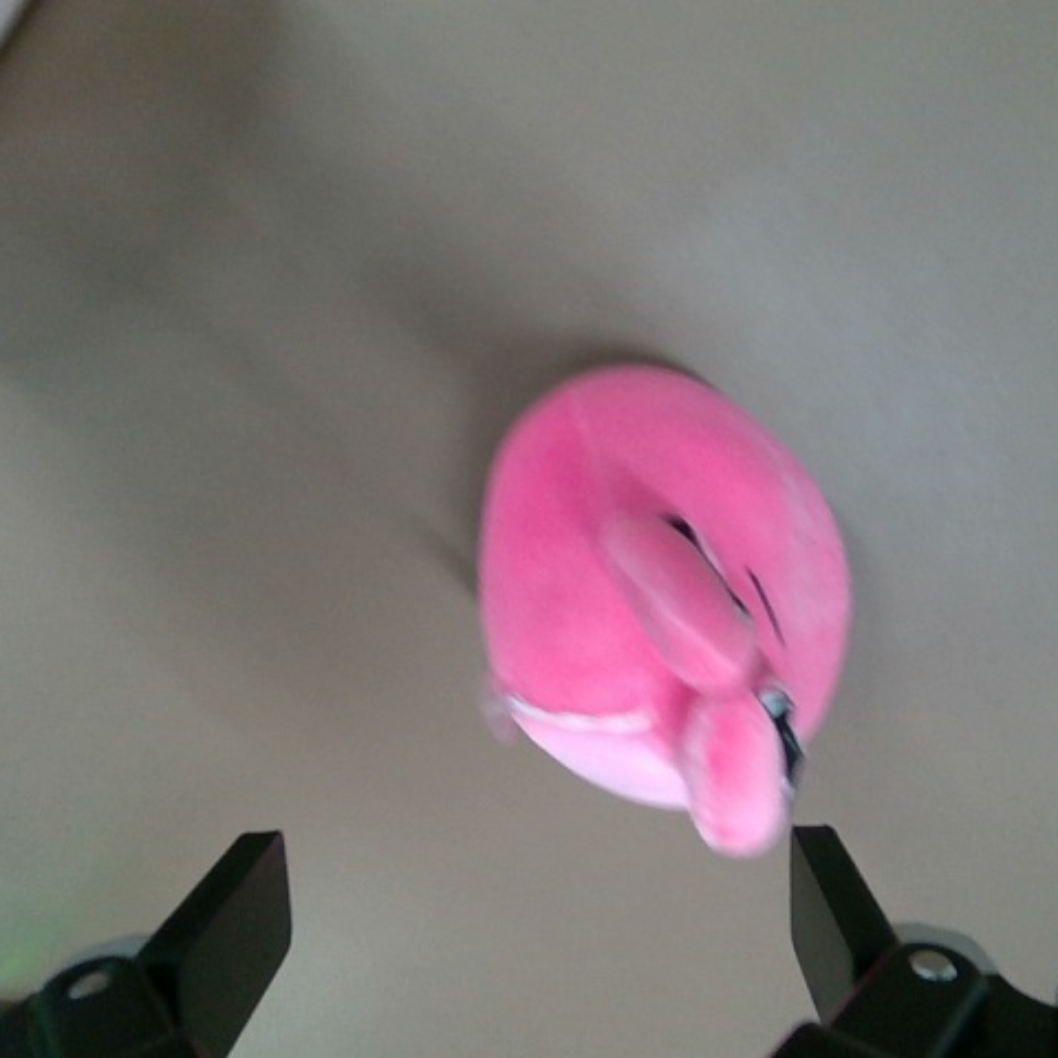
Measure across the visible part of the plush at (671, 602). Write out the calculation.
Physical size: about 16.2 cm
Endpoints: (481, 534), (840, 663)
Size in pixels = sqrt((840 - 481)^2 + (663 - 534)^2) = 381 px
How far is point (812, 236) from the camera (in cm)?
38.2
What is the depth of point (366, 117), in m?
0.389
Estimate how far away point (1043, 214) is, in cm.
36.9
